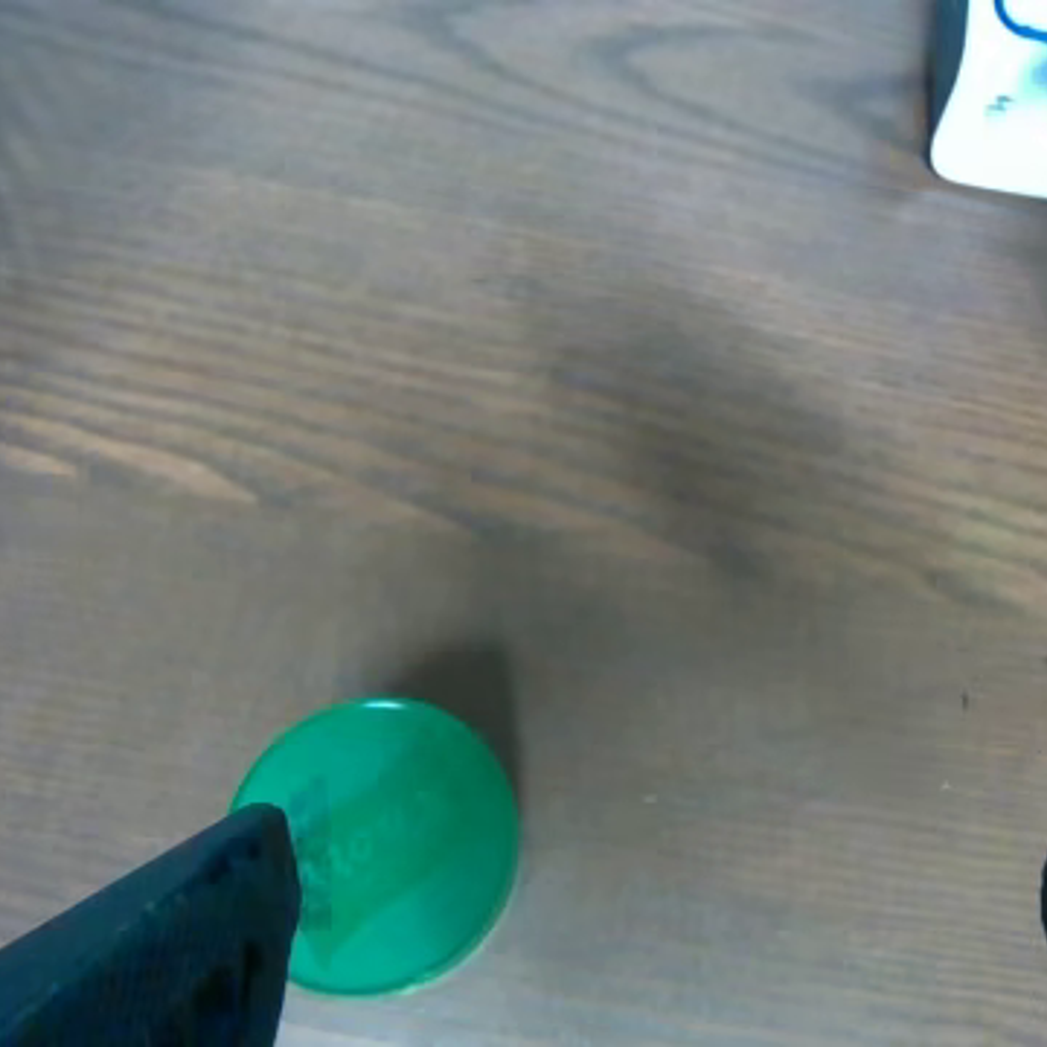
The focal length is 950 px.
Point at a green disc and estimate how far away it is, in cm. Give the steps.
Location: (382, 775)
Endpoints: (341, 705), (432, 975)
Size in the image = √((432 − 341)² + (975 − 705)²) = 285 px
Actual size ≈ 6.2 cm
Depth = focal length × actual size ÷ size in the image = 950 × 6.2 ÷ 285 = 20.7 cm
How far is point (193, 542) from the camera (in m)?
0.316
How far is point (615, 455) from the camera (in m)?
0.351
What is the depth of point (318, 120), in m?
0.395
